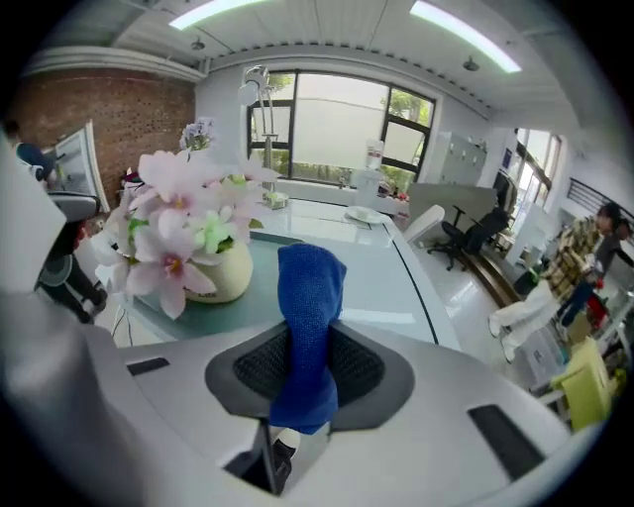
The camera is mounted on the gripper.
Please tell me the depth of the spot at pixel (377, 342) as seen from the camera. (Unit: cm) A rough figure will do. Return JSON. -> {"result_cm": 6}
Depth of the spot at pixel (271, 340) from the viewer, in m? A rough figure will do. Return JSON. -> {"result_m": 0.07}
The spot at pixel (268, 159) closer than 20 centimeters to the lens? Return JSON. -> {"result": false}
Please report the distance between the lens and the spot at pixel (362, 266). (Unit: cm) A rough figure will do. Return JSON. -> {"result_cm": 31}
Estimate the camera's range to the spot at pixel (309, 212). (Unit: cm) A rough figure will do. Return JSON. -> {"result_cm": 52}
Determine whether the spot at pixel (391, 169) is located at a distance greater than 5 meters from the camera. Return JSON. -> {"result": false}
